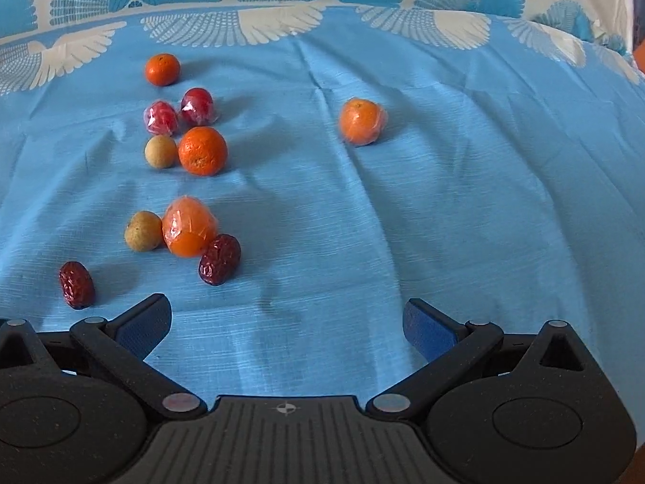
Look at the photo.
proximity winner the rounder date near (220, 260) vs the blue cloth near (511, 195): rounder date
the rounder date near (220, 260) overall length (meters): 0.031
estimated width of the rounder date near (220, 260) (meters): 0.021
